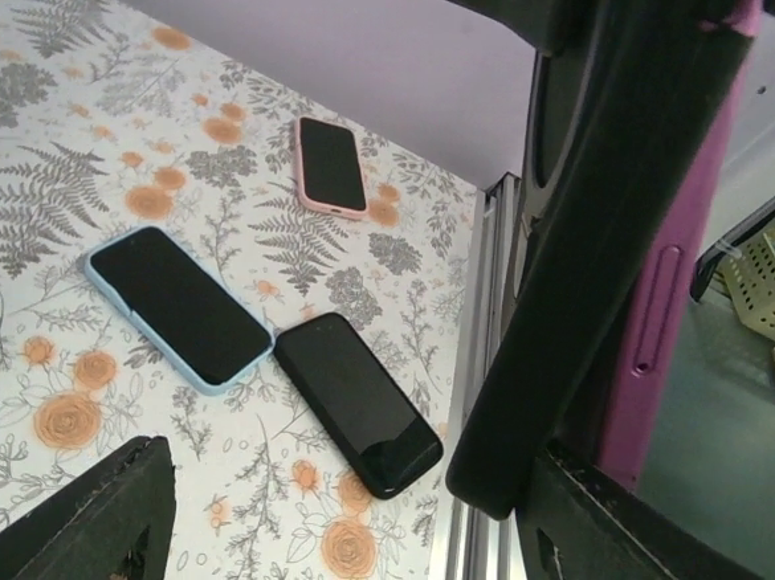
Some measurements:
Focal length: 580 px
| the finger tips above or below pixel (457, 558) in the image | Above |
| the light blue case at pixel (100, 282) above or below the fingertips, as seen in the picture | Above |
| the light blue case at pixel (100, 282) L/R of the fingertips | Left |
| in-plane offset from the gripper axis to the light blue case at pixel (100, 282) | Left by 7.2 in, then down by 4.9 in |
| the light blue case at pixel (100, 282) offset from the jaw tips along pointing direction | 12.2 in |
